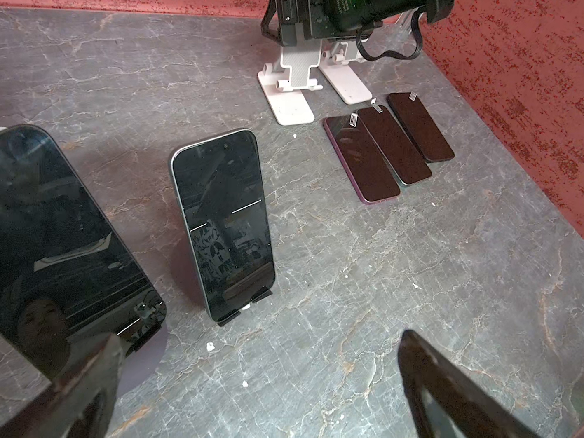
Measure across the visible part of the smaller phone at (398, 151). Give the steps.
Actual size ≈ 14.4 cm
Edges: (368, 107), (419, 180)
Size in the image = sqrt((419 - 368)^2 + (180 - 107)^2) = 89 px
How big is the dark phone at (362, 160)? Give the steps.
Actual size ≈ 14.4 cm
Edges: (340, 116), (382, 200)
Size in the image = sqrt((382 - 340)^2 + (200 - 116)^2) = 94 px
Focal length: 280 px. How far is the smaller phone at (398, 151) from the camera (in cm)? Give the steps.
Depth = focal length * actual size / size in the image = 280 * 14.4 / 89 = 45.3 cm
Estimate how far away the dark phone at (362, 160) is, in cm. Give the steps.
Depth = focal length * actual size / size in the image = 280 * 14.4 / 94 = 42.9 cm
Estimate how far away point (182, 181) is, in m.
0.191
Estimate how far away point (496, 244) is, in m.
0.417
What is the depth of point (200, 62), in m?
0.449
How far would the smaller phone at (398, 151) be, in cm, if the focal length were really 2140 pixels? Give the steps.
Depth = focal length * actual size / size in the image = 2140 * 14.4 / 89 = 346.2 cm
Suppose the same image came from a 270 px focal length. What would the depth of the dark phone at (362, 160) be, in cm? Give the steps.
Depth = focal length * actual size / size in the image = 270 * 14.4 / 94 = 41.4 cm
